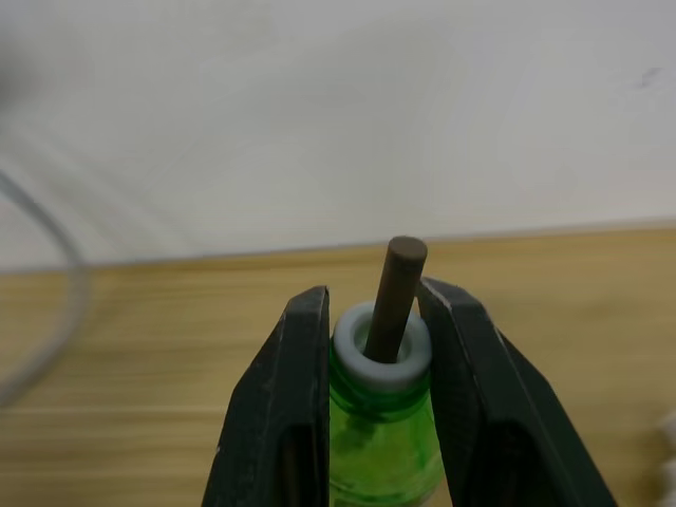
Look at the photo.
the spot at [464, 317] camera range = 76 mm.
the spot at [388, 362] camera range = 87 mm.
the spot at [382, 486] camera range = 94 mm.
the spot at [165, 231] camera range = 270 mm.
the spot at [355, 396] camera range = 83 mm.
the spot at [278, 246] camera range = 261 mm.
